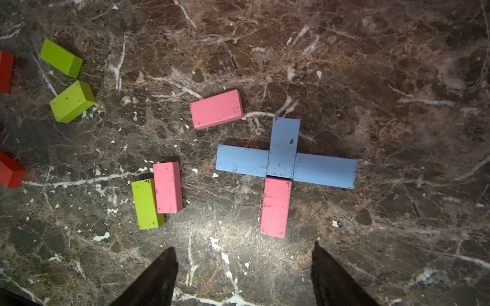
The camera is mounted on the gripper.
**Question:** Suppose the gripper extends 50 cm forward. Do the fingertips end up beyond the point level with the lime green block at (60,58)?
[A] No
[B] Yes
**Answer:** B

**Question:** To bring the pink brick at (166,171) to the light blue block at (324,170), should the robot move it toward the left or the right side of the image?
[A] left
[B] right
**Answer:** B

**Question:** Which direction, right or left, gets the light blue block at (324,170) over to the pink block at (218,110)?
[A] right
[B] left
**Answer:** B

